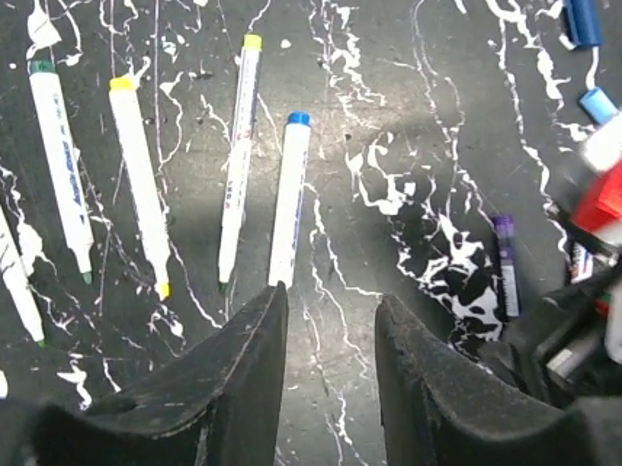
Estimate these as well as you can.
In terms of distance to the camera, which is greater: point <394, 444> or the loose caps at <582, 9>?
Looks like the loose caps at <582, 9>.
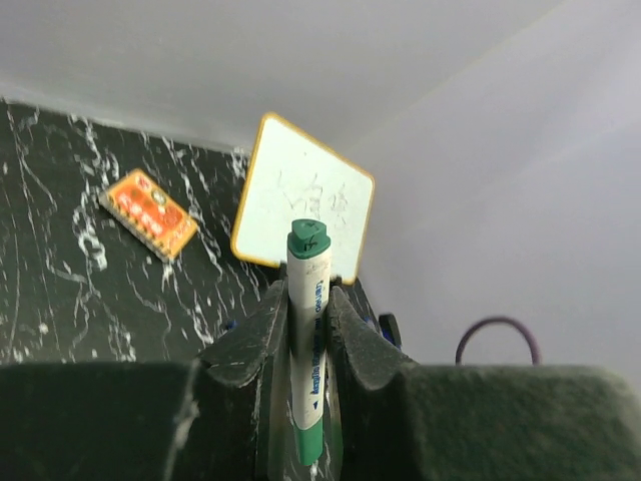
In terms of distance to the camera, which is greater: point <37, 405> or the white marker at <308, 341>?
Looks like the white marker at <308, 341>.
